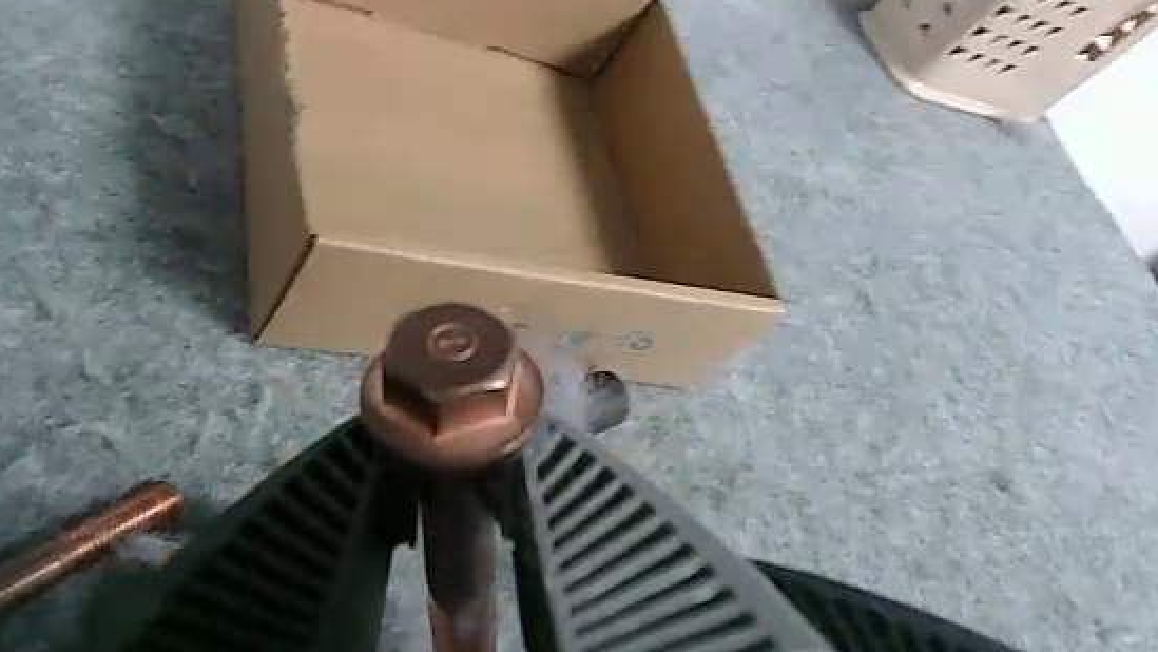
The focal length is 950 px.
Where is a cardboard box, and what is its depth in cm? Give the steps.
Position in the image: (475, 123)
Edge pixels: (244, 96), (716, 144)
Size in pixels = √((716 - 244)² + (144 - 96)²) = 474 px
True size ≈ 16.0 cm
Distance from the camera = focal length · true size / size in pixels = 950 · 16.0 / 474 = 32.1 cm
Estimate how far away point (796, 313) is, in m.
0.379
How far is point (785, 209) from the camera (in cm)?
41.9
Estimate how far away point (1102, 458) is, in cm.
42.9
